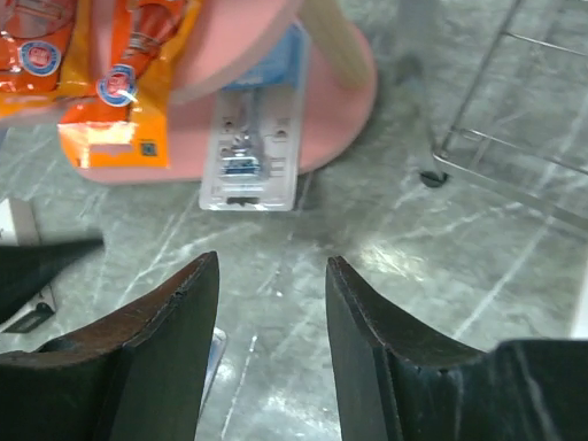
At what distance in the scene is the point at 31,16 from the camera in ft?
0.97

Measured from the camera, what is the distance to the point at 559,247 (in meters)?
0.35

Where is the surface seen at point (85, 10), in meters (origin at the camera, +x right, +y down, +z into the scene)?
(-0.153, -0.153, 0.321)

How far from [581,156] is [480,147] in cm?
7.5

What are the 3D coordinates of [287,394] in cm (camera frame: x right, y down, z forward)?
(-0.6, 15.6, 40.8)

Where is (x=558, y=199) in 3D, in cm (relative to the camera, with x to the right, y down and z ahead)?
(20.9, -1.7, 35.7)

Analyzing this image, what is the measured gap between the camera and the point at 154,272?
0.50 meters

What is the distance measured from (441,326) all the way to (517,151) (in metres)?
0.16

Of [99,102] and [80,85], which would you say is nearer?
[99,102]

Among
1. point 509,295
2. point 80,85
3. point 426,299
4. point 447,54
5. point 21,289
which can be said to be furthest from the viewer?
point 447,54

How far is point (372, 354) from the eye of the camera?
72 millimetres

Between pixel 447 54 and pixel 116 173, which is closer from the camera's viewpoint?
pixel 447 54

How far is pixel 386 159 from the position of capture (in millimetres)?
421

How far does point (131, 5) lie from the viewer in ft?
0.87

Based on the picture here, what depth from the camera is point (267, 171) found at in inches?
17.00

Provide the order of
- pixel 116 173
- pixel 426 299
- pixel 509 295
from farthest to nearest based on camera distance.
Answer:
pixel 116 173, pixel 426 299, pixel 509 295

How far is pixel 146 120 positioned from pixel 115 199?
1.079 feet

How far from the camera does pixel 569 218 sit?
13.86 inches

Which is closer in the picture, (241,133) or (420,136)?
(420,136)

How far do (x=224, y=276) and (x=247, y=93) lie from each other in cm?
18.5

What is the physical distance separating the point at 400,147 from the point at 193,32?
0.713 feet

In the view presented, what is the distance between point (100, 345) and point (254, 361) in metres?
0.37

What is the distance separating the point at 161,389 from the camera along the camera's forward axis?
0.09m
